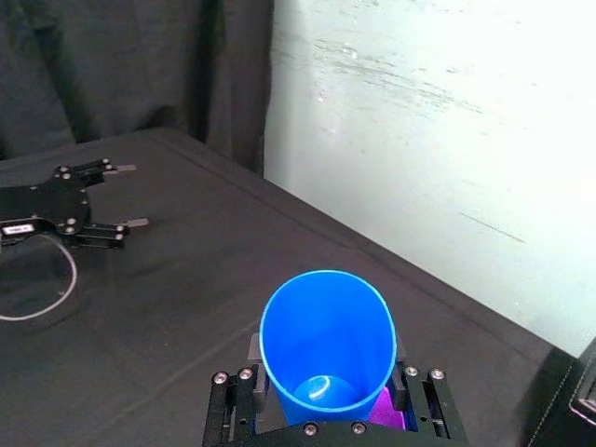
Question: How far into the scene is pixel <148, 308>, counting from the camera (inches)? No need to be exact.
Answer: 16

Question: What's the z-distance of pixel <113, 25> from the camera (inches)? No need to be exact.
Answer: 27

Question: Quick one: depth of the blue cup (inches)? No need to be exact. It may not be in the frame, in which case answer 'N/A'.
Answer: 8

